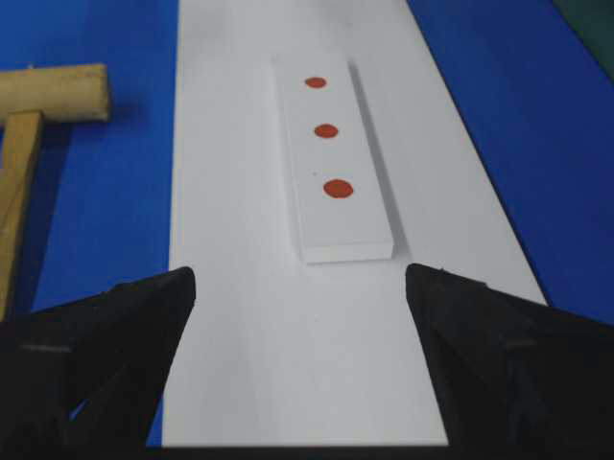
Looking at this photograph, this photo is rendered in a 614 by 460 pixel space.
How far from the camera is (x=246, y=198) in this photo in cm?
40.4

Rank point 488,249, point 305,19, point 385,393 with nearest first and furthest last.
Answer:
point 385,393
point 488,249
point 305,19

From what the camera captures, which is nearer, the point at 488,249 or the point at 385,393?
the point at 385,393

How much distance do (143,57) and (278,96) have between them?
0.14 metres

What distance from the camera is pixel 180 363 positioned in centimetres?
32.7

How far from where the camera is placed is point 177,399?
31.4cm

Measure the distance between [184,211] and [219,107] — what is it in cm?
10.4

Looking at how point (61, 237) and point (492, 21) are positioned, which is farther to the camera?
point (492, 21)

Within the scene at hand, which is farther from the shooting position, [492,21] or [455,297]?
[492,21]

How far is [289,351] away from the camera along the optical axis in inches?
13.06

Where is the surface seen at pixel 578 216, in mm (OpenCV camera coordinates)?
(175, -15, 397)

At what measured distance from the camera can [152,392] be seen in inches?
5.33

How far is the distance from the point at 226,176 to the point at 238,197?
21 millimetres

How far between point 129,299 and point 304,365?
219 mm

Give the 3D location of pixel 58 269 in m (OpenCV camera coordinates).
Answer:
(-0.145, 0.018, 0.369)

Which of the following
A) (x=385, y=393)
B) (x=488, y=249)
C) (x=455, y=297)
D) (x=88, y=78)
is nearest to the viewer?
(x=455, y=297)

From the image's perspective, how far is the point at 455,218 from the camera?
15.49 inches

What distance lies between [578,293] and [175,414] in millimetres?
233

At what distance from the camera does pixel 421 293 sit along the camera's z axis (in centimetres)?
14.6

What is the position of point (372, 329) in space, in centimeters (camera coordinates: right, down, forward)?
(3.8, 4.9, 34.0)

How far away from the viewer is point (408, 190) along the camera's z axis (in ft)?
1.34

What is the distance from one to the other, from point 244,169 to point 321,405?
0.18 m

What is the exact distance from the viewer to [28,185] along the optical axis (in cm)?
40.9
